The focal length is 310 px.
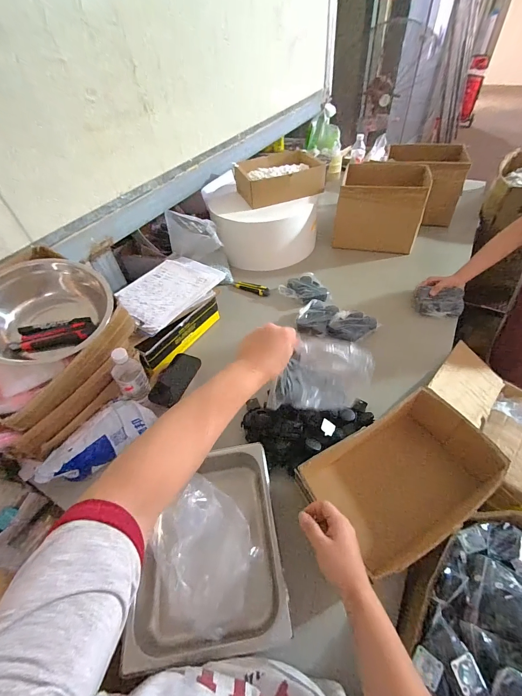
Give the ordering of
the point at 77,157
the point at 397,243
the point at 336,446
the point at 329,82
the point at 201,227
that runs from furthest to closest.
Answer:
the point at 329,82
the point at 397,243
the point at 201,227
the point at 77,157
the point at 336,446

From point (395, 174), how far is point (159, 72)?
2.911 feet

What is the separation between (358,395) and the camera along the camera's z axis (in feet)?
2.642

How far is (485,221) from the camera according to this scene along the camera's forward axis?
1.375m

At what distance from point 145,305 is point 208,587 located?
68.9cm

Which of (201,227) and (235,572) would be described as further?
(201,227)

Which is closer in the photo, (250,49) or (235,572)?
(235,572)

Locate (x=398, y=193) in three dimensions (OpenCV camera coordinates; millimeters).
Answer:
(494, -552, 1099)

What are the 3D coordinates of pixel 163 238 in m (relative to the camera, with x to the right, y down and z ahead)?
(-0.397, -0.447, 1.250)

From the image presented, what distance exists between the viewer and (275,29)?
1266mm

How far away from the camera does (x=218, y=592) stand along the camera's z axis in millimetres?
520

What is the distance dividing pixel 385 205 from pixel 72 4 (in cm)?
100.7

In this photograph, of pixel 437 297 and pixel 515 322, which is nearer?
pixel 437 297

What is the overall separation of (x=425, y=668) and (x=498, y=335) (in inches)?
46.67

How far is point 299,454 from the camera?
0.687 metres

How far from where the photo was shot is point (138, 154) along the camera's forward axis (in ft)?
2.951

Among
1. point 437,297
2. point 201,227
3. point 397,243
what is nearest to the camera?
point 437,297

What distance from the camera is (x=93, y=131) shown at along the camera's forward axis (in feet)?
2.538

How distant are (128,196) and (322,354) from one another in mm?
790

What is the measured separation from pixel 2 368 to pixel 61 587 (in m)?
0.523

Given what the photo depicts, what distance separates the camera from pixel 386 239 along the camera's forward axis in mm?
1188

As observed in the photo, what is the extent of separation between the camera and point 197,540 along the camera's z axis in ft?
1.825

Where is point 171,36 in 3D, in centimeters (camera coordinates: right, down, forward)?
(-26.0, -90.7, 89.3)
